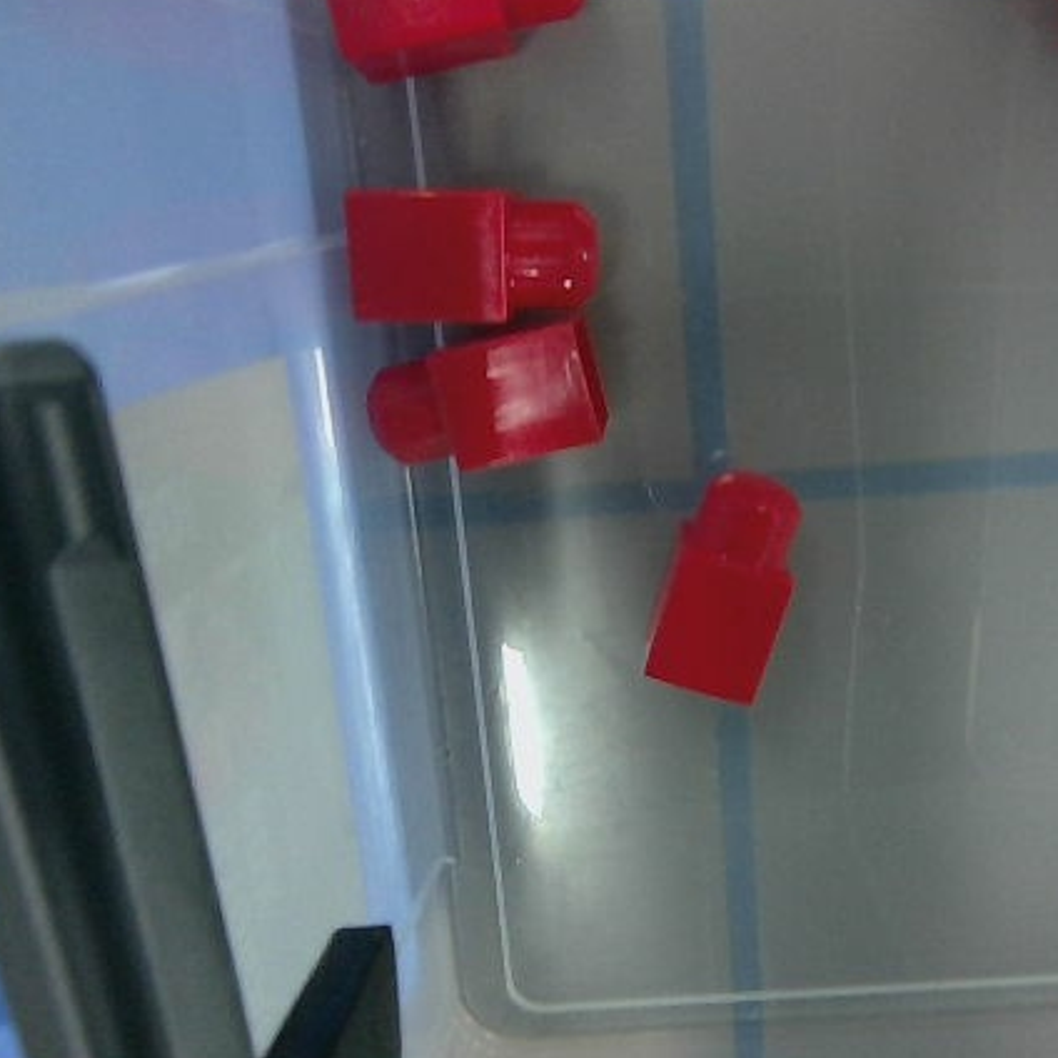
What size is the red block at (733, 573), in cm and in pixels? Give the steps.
True size ≈ 5.9 cm
Edge pixels: (698, 689), (763, 477)
Apparent size = √((763 − 698)² + (689 − 477)²) = 222 px
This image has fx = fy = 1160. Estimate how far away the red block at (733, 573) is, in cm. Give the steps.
Depth = focal length × true size ÷ apparent size = 1160 × 5.9 ÷ 222 = 30.8 cm
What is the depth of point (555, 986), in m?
0.376
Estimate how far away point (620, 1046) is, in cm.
38.3
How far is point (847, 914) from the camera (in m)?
0.371
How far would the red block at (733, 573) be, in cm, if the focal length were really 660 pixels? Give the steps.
Depth = focal length × true size ÷ apparent size = 660 × 5.9 ÷ 222 = 17.5 cm
